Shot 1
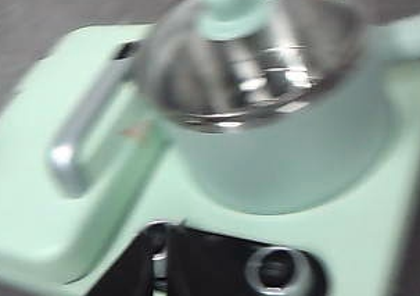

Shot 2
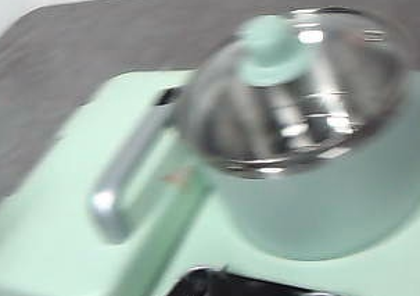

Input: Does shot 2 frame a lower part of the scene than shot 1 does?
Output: No
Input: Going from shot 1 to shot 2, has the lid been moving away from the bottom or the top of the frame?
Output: The top
